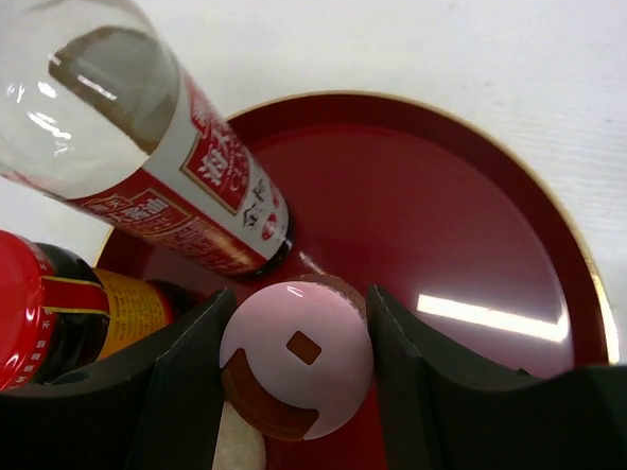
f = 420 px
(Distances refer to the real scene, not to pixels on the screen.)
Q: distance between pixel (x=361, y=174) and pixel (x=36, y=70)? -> 19.7 cm
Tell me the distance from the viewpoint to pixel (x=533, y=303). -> 23.2 cm
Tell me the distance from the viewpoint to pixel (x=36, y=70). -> 10.6 cm
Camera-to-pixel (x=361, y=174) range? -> 27.5 cm
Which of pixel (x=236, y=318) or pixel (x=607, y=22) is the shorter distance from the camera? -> Pixel (x=236, y=318)
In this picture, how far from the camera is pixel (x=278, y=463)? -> 23.5 cm
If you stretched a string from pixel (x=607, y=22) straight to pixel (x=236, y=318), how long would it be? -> 31.2 cm
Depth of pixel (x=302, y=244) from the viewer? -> 26.9 cm
